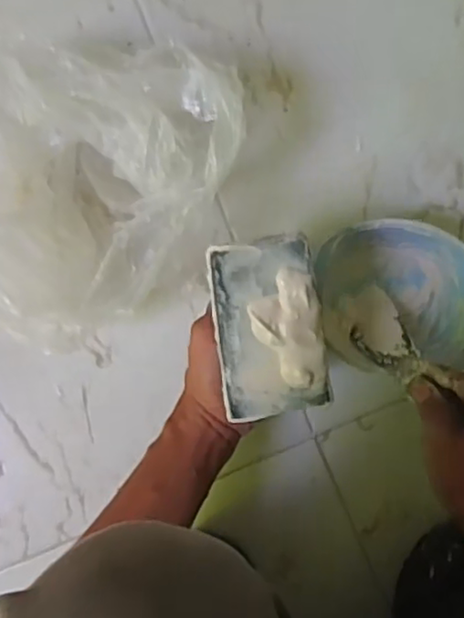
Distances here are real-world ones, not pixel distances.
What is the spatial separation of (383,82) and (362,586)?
0.44 meters

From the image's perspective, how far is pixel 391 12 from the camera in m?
0.56

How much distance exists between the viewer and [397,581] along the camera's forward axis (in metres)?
0.58

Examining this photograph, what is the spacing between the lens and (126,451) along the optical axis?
57.1cm

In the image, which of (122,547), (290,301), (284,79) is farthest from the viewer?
(284,79)

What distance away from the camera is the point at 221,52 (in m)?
0.56

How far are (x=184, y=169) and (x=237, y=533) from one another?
0.31m

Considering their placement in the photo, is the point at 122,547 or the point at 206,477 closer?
the point at 122,547

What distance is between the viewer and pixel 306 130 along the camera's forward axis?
0.57 meters

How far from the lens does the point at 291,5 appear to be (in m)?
0.56

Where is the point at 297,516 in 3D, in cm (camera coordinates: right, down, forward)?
(5.8, 18.5, 57.5)

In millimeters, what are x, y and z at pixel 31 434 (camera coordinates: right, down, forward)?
(-171, 108, 562)

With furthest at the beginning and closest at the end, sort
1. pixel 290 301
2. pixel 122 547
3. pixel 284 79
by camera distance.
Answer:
pixel 284 79, pixel 290 301, pixel 122 547

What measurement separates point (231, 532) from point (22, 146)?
0.36 metres

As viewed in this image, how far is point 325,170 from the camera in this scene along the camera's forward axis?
0.57 m

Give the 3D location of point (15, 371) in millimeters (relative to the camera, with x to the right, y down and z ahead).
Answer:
(-183, 54, 558)

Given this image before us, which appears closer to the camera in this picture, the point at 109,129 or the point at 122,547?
the point at 122,547

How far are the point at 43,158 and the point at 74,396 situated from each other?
197 mm

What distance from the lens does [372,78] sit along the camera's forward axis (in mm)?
564

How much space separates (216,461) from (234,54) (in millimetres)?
335

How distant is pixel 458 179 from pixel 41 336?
1.221ft

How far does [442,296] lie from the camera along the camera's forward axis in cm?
56.0

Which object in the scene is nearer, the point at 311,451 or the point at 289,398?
the point at 289,398
